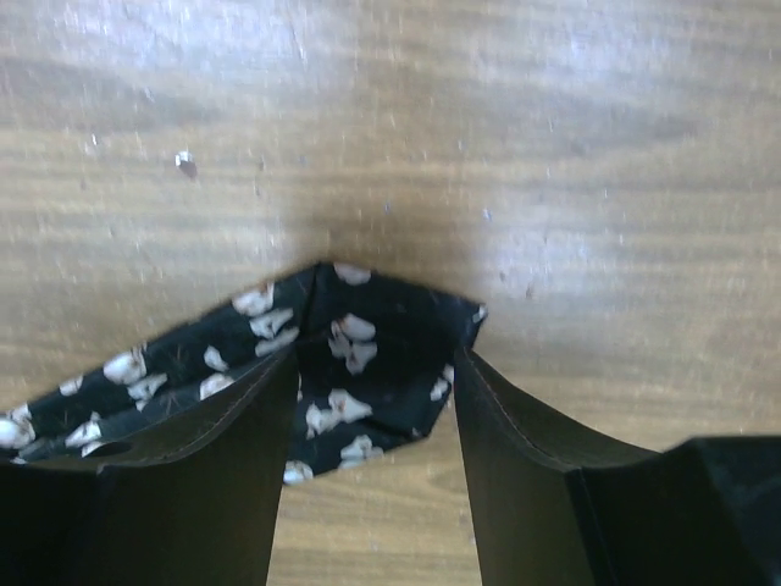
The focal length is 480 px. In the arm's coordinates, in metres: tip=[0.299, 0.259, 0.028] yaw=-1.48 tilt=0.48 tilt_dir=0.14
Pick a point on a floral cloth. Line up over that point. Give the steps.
Floral cloth: pixel (375, 338)
Where the gripper would land: (375, 344)
Offset right in the picture ≈ 0.000 m
Offset up in the picture ≈ 0.002 m
Picture right, in the arm's axes = (cos(yaw), sin(yaw)) = (cos(-1.48), sin(-1.48)) = (0.091, -0.996)
Picture up, in the arm's axes = (-sin(yaw), cos(yaw)) = (0.996, 0.091)
Move = offset right × picture right + offset up × picture up = 0.000 × (0.091, -0.996) + 0.002 × (0.996, 0.091) = (0.002, 0.000) m
Target = tip + move = (0.299, 0.259) + (0.002, 0.000) = (0.301, 0.259) m
Distance to move = √(0.002² + 0.000²) = 0.002 m
Already lined up (within 0.02 m)? 0.002 < 0.02, so yes
